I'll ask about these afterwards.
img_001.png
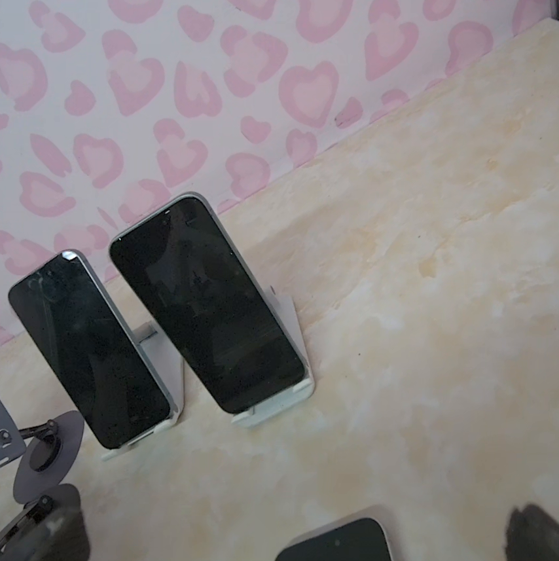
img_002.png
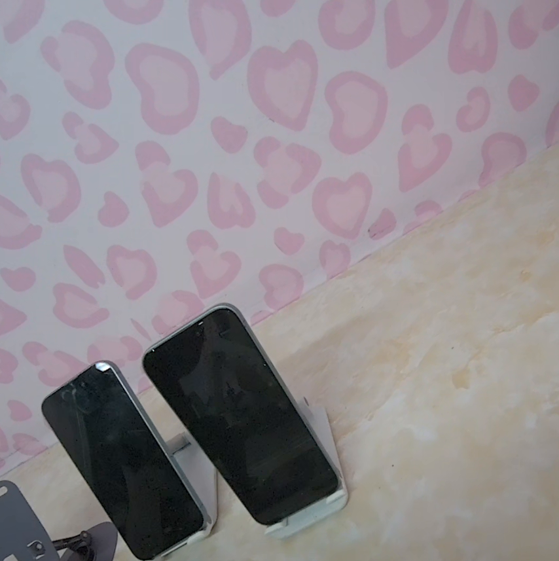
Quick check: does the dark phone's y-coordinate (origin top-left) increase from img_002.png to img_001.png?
no
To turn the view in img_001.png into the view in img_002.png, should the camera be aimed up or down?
up
